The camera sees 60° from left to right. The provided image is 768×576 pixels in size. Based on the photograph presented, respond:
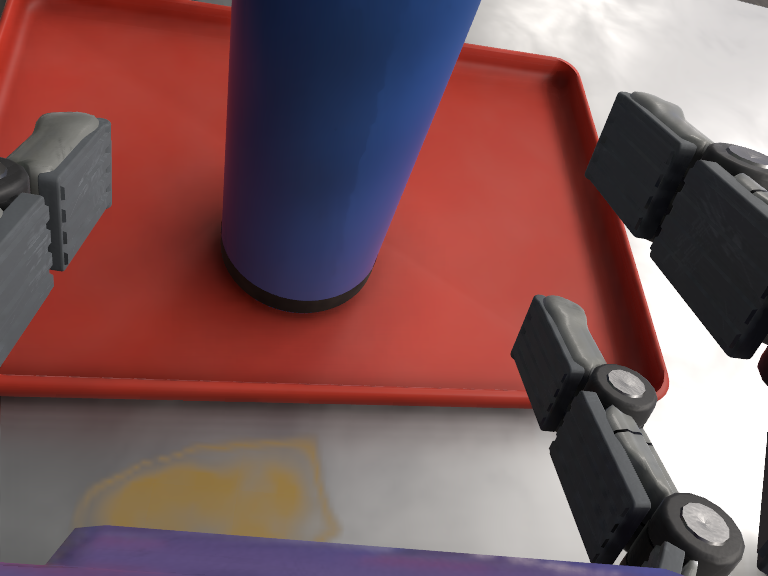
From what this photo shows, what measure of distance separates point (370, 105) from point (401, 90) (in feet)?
0.03

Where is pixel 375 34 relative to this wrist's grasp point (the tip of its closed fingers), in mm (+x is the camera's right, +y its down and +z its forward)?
(6, -55, 35)

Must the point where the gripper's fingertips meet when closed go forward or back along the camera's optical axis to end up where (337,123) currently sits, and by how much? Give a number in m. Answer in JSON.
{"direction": "forward", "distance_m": 0.063}

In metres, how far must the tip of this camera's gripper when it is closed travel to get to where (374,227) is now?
0.13

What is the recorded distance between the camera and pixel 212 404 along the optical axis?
0.29m

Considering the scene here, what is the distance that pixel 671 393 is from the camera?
35.0 cm

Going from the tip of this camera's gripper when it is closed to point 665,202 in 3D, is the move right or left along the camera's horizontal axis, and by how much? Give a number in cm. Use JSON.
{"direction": "right", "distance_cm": 6.1}

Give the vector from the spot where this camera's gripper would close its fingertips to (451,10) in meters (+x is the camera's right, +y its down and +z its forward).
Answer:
(0.026, -0.062, 0.037)

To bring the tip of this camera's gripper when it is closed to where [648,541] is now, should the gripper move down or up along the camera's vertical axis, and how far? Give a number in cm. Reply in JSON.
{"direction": "down", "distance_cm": 6.0}

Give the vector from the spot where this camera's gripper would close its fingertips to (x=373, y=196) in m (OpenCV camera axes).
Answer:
(0.004, -0.020, 0.102)

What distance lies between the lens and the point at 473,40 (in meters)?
0.46

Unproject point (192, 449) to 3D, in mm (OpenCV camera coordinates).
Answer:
(-80, 67, 279)

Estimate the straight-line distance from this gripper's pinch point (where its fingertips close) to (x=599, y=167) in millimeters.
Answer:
57

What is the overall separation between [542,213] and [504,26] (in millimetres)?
169

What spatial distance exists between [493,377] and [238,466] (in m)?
0.13

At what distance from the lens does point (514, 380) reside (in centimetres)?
32.7

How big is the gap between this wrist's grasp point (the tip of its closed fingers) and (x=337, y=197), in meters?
0.10

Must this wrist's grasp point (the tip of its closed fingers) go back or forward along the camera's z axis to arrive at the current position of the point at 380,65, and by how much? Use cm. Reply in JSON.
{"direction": "forward", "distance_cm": 4.4}

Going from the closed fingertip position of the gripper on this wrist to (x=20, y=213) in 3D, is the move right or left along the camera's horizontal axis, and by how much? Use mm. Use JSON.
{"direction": "left", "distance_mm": 49}

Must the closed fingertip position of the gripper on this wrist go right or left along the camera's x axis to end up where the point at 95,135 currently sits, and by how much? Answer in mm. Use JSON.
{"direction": "left", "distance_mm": 50}
